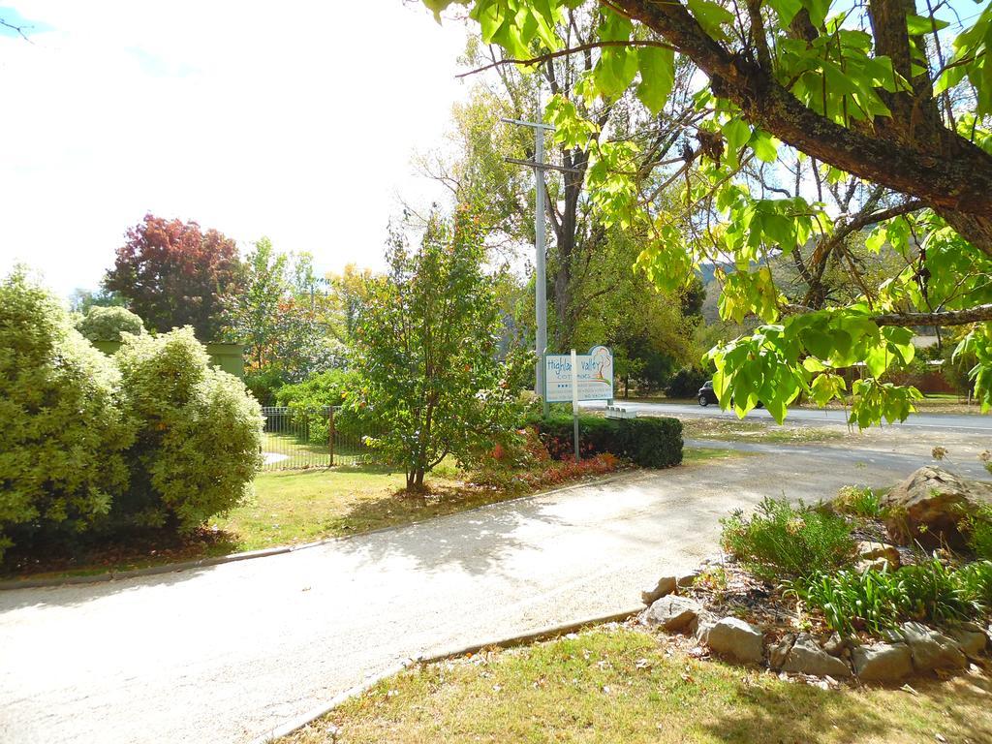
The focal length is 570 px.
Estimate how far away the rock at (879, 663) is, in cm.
365.6
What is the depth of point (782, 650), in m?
3.855
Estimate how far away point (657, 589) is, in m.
4.977
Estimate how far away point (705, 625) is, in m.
4.293
